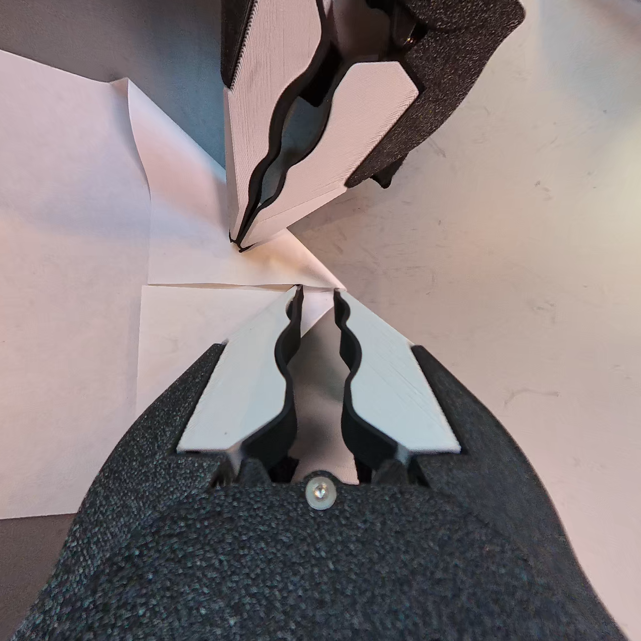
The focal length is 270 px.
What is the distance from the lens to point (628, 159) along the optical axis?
21.2 centimetres

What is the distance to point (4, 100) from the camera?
0.137 m

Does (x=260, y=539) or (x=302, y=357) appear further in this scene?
(x=302, y=357)

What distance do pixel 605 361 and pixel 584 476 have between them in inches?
3.11

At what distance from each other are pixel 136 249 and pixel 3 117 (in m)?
0.092

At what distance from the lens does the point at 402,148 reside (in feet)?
0.355

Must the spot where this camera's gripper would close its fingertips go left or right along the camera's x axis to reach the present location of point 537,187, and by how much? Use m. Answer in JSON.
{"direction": "right", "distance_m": 0.156}

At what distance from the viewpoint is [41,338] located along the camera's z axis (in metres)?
0.130

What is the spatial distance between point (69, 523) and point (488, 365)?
0.779ft

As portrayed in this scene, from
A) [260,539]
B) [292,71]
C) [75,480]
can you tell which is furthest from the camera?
[75,480]

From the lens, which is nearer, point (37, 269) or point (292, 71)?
point (292, 71)

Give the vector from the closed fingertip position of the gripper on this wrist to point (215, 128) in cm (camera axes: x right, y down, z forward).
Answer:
(-6.1, -9.7, 0.3)

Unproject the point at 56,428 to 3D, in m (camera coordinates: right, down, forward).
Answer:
(-0.125, 0.051, 0.127)

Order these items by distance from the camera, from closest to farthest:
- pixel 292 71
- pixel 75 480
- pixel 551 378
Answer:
1. pixel 292 71
2. pixel 75 480
3. pixel 551 378

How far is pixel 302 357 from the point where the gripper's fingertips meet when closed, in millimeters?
37

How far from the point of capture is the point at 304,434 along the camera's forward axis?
0.148 m

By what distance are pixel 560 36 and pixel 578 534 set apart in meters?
0.363

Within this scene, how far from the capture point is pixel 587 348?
187 mm

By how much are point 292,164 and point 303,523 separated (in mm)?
125

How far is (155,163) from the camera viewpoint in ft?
0.485

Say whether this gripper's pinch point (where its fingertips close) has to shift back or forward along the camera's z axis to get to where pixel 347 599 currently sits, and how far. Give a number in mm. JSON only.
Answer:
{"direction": "back", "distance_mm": 113}

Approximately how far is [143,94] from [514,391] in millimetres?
282

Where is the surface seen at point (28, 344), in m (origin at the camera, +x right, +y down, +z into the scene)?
(-0.140, 0.011, 0.129)

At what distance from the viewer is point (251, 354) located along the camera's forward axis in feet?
0.301

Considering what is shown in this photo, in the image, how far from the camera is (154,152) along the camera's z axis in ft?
0.486

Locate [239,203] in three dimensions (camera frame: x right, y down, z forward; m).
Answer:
(-0.038, -0.056, 0.128)
